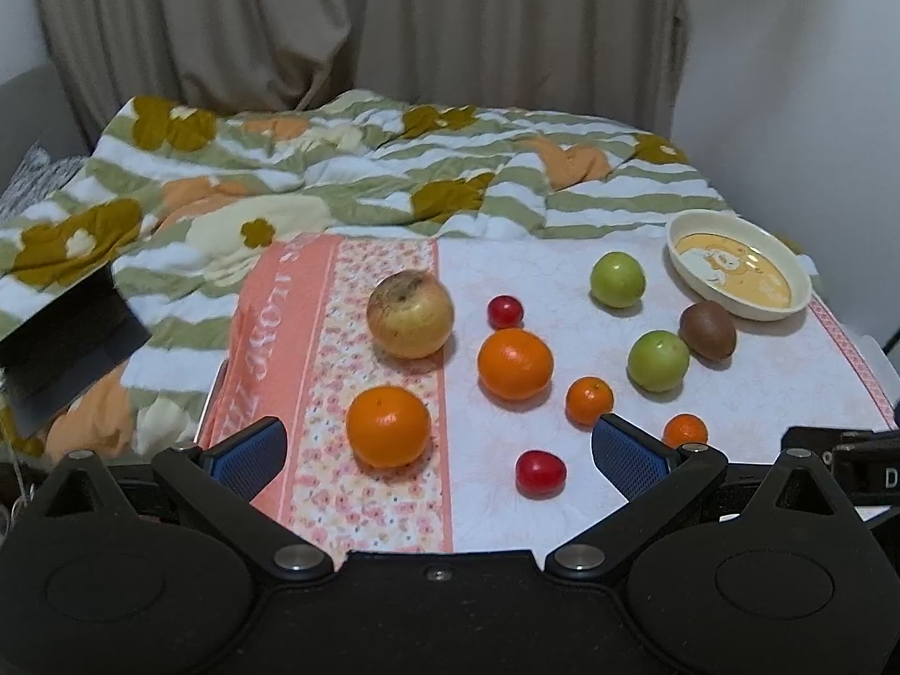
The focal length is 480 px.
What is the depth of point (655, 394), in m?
0.374
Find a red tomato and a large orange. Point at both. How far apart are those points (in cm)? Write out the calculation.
Red tomato: at (541, 473), depth ~ 29.9 cm
Large orange: at (516, 361), depth ~ 35.0 cm
Difference across the image ~ 7.1 cm
Depth difference = 35.0 - 29.9 = 5.1 cm
Straight-line distance = sqrt(difference across the image**2 + depth difference**2) = sqrt(7.1**2 + 5.1**2) = 8.7 cm
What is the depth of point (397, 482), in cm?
31.7
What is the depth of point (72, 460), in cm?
7.7
